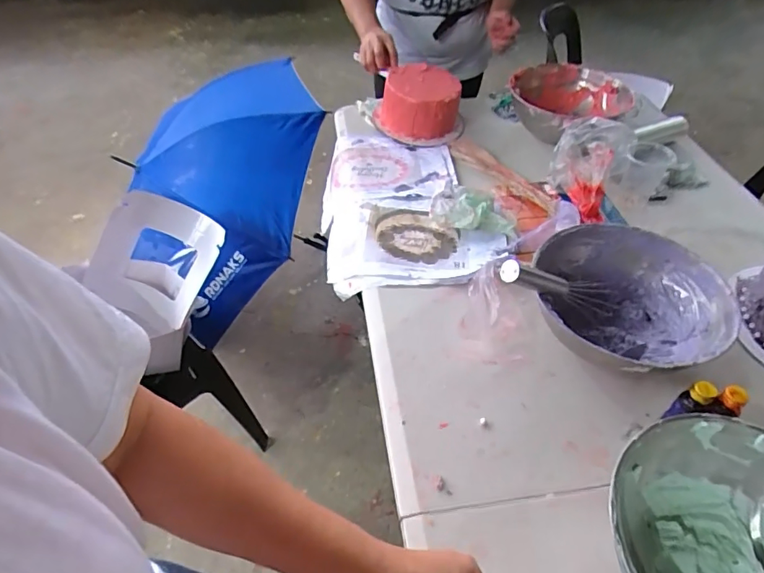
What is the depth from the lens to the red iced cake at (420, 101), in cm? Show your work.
Edges: (378, 105), (459, 105)
Actual size across the line of sight ~ 17.4 cm
Size in the image = 459 - 378 = 81 px
Focal length ~ 480 px
Distance from the camera = focal length * actual size / size in the image = 480 * 17.4 / 81 = 103.1 cm
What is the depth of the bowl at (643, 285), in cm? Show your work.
Edges: (537, 299), (736, 300)
Actual size across the line of sight ~ 27.1 cm
Size in the image = sqrt((736 - 537)**2 + (300 - 299)**2) = 199 px
Distance from the camera = focal length * actual size / size in the image = 480 * 27.1 / 199 = 65.4 cm
